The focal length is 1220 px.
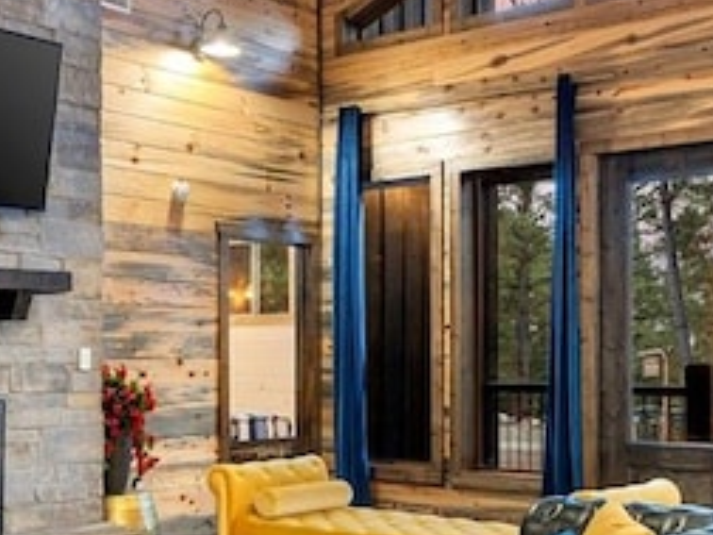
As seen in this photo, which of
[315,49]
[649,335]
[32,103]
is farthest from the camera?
[315,49]

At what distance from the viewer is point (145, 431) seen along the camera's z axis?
7693 millimetres

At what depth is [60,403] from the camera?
6.51m

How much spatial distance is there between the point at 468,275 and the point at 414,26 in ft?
6.10

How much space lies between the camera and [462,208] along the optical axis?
28.7 feet

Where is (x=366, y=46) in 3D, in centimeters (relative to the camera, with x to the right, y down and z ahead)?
(5, -161, 922)

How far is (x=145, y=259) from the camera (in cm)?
783

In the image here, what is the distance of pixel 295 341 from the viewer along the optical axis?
30.3 feet

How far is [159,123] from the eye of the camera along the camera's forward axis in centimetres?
801

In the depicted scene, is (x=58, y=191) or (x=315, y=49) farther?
(x=315, y=49)

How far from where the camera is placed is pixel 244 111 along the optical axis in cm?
873

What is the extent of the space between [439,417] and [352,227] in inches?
59.4

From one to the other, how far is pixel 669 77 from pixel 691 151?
1.54 feet

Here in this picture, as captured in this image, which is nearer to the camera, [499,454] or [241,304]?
[499,454]

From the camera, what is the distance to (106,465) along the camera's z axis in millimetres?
7126

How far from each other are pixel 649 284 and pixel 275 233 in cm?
259

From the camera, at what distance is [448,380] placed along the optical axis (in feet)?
28.5

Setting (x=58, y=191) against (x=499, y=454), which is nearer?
(x=58, y=191)

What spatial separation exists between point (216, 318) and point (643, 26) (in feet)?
10.7

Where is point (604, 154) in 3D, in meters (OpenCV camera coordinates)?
(1.55, -0.70, 8.14)

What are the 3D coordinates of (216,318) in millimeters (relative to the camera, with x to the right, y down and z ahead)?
(-964, 350, 8326)

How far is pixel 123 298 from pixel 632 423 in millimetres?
3348

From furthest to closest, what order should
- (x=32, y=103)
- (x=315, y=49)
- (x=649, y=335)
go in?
(x=315, y=49) > (x=649, y=335) > (x=32, y=103)
